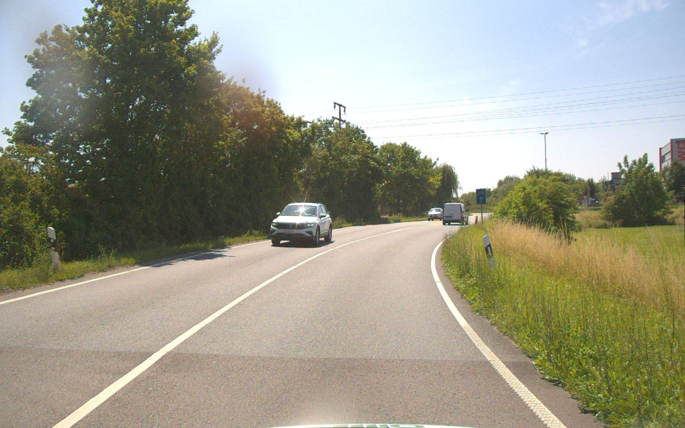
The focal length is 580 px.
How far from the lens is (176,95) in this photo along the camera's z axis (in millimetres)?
20690

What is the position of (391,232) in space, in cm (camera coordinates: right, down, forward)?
(253, 124, 3347)

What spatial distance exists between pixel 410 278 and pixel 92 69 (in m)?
11.8

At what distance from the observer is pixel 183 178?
76.6 ft

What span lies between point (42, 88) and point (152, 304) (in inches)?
514

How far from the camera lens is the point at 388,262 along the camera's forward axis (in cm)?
1718

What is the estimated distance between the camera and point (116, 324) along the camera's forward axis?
763 cm

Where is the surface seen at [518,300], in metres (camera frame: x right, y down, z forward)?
(2.36, 1.19, 7.96)

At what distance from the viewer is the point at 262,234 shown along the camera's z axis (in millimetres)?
25981

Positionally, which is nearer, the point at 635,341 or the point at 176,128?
the point at 635,341

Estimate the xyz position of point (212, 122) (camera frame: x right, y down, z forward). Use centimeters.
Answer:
(-571, -352, 2423)

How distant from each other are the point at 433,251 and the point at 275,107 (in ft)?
51.8

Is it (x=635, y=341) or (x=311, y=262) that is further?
(x=311, y=262)

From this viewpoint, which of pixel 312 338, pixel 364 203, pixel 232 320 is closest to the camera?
pixel 312 338

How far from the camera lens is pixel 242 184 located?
95.1 feet

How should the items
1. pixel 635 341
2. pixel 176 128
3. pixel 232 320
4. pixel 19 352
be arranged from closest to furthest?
1. pixel 635 341
2. pixel 19 352
3. pixel 232 320
4. pixel 176 128

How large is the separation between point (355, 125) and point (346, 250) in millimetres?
30149

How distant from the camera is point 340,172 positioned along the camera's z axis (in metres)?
47.0

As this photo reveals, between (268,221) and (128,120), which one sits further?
(268,221)

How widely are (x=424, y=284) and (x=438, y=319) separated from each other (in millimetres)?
3614

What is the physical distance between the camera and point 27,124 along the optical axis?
19.0 meters

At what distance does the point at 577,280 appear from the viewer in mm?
10011

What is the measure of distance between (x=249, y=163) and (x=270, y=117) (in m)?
2.56
